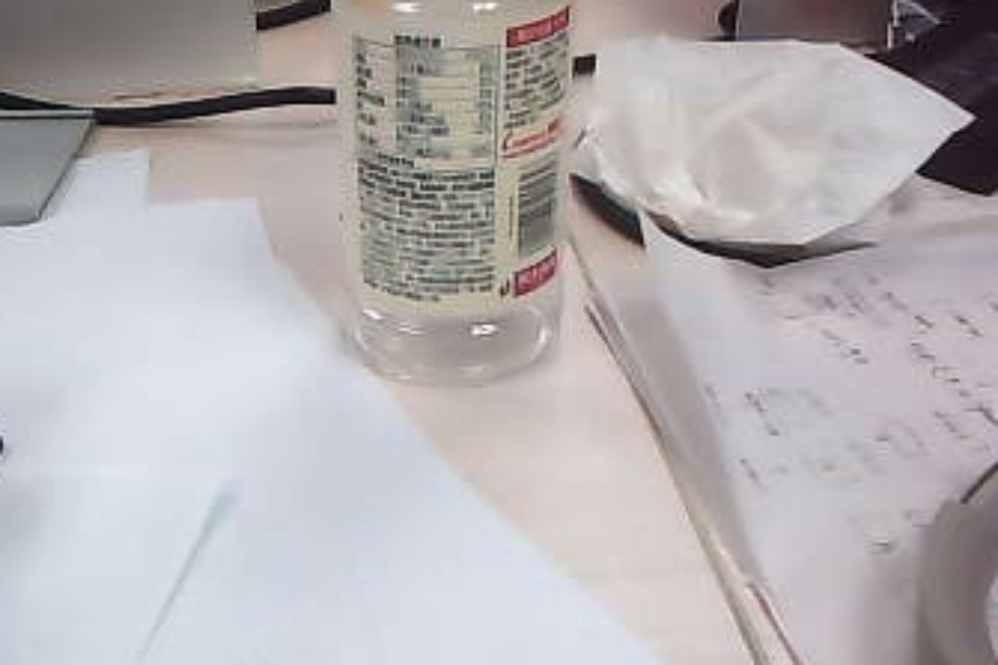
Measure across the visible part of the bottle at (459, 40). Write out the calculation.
Real size ≈ 5.8 cm
Opposite edges: (341, 40), (570, 40)
Size in pixels = 570 - 341 = 229 px
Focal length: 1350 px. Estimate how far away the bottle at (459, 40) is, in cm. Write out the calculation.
Depth = focal length · real size / size in pixels = 1350 · 5.8 / 229 = 34.2 cm
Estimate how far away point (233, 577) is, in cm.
32.4
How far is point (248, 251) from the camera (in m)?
0.46
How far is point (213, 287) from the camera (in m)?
0.44
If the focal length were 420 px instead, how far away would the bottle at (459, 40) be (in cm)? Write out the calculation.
Depth = focal length · real size / size in pixels = 420 · 5.8 / 229 = 10.6 cm
